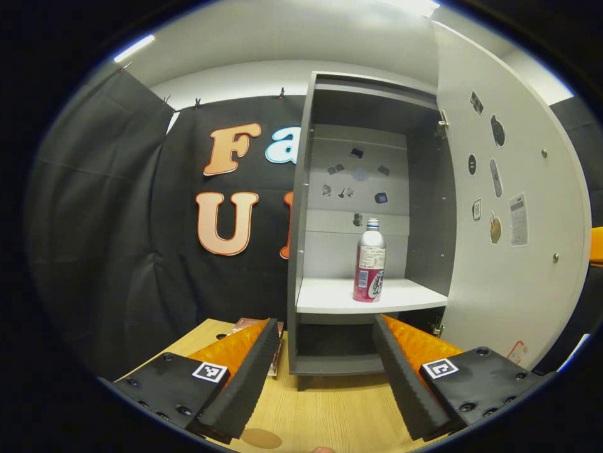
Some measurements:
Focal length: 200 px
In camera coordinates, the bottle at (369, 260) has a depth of 40.1 centimetres.
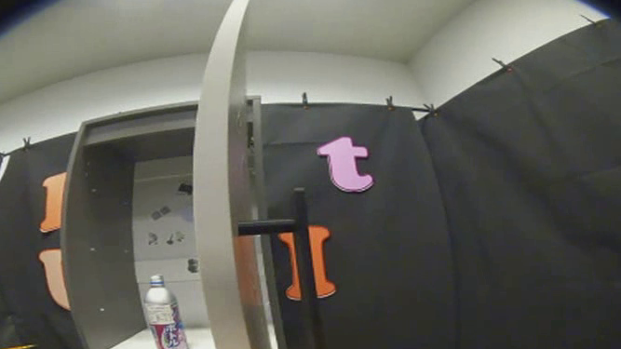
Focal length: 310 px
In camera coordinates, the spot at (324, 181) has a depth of 108.4 centimetres.
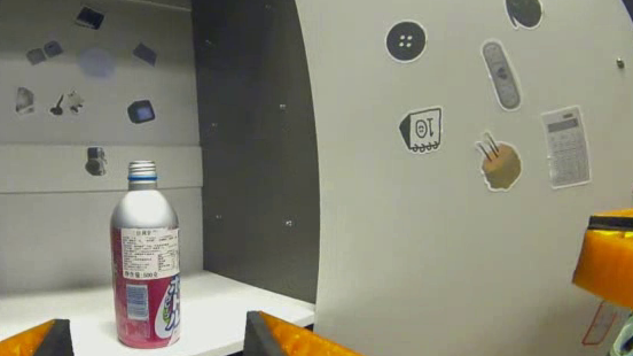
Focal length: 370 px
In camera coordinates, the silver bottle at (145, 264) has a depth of 29.4 centimetres.
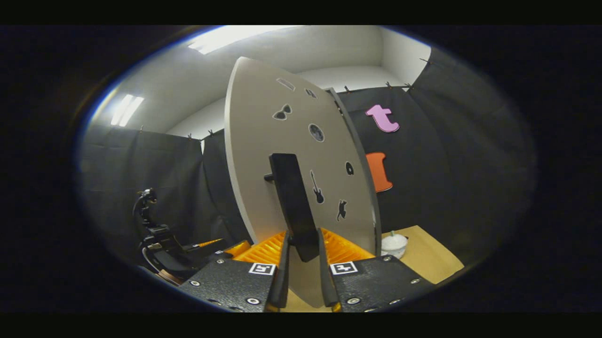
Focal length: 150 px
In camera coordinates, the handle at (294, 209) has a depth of 12.3 centimetres.
